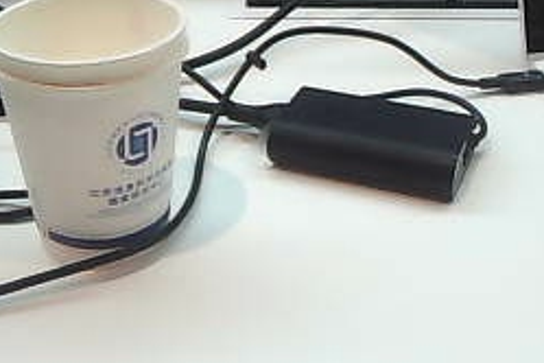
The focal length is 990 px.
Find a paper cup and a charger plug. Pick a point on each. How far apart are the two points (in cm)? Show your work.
Paper cup: pixel (110, 33), depth ~ 40.2 cm
Charger plug: pixel (368, 141), depth ~ 44.5 cm
Offset in the image plane ~ 11.8 cm
Depth offset = 44.5 - 40.2 = 4.3 cm
Total distance = sqrt(offset in the image plane**2 + depth offset**2) = sqrt(11.8**2 + 4.3**2) = 12.6 cm
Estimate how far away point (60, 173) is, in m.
0.37
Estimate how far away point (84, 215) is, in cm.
37.9
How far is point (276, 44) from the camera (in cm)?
58.8
